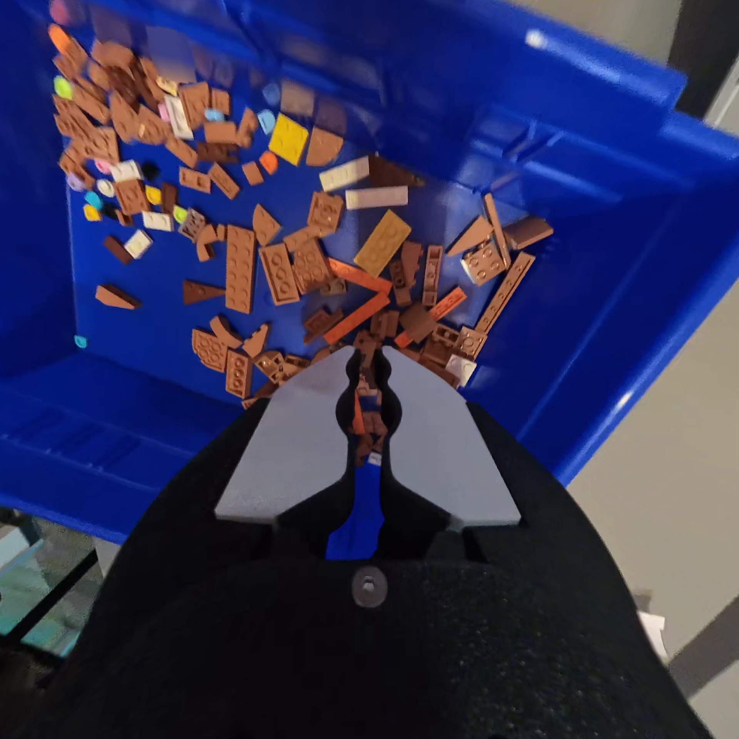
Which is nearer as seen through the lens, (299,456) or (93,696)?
(93,696)

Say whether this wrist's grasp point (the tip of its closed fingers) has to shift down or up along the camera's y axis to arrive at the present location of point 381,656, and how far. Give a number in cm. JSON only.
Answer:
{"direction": "down", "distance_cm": 4.8}

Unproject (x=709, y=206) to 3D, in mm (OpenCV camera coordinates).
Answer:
(90, -43, 82)

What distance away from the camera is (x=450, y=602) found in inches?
1.90

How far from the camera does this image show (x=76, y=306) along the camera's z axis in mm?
211

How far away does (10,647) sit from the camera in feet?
1.78

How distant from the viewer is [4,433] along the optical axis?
0.544ft

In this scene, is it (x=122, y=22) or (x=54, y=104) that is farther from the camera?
(x=54, y=104)

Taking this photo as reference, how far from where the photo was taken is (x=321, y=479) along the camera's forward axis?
7.1cm

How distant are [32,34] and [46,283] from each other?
0.396ft

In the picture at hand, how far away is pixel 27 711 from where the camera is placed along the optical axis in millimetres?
163

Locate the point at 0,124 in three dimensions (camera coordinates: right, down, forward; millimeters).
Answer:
(-175, -116, 147)

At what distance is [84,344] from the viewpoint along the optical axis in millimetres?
220

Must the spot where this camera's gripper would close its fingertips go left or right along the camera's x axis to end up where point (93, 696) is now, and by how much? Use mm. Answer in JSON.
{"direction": "left", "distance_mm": 34}

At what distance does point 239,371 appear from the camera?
21.2 centimetres

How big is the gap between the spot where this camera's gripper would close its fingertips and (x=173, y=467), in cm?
13.5

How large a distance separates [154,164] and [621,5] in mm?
230

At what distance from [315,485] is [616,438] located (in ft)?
0.73

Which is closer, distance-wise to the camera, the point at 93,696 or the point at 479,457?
the point at 93,696

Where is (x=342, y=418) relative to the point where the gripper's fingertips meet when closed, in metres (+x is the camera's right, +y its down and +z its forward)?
(-0.008, 0.023, -0.048)

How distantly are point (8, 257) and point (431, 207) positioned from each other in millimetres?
231

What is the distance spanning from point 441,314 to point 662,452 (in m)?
0.18

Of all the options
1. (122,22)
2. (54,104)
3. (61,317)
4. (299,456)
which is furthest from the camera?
(61,317)

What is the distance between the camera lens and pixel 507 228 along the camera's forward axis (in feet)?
0.52

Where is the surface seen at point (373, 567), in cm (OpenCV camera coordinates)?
(0.1, 3.3, 5.2)

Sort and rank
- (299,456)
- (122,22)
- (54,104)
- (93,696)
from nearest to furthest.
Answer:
(93,696) → (299,456) → (122,22) → (54,104)

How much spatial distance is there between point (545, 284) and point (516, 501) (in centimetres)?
11.4
